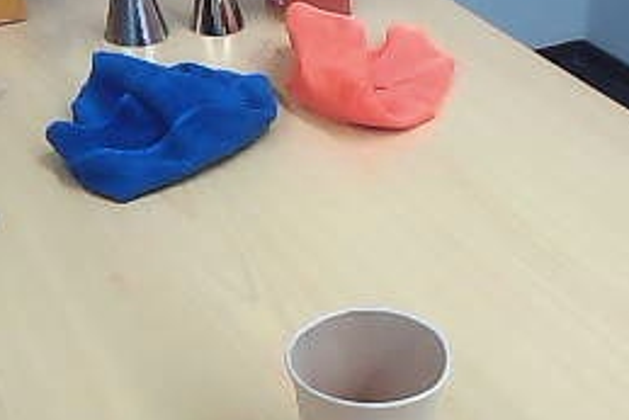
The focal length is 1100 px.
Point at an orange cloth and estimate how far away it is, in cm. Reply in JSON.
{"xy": [392, 88], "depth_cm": 89.2}
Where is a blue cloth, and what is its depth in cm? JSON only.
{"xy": [149, 125], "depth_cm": 84.9}
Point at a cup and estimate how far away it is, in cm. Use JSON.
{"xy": [365, 367], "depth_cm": 55.0}
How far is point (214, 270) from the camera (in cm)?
73.2
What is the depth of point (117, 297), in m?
0.711
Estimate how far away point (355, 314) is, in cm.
53.6
